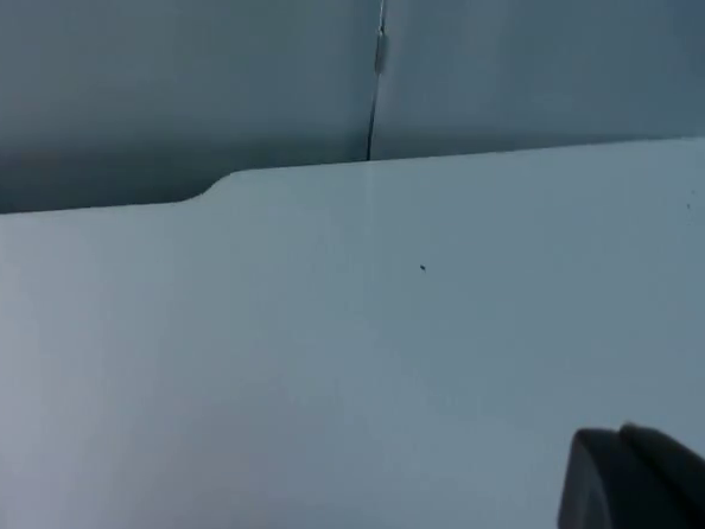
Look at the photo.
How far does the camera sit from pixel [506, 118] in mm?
674 mm
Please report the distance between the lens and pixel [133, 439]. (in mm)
552 mm
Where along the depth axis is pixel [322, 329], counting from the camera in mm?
602 mm
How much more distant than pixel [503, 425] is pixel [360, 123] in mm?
103 mm
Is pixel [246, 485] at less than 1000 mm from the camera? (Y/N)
Y
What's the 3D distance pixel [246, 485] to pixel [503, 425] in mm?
204 mm
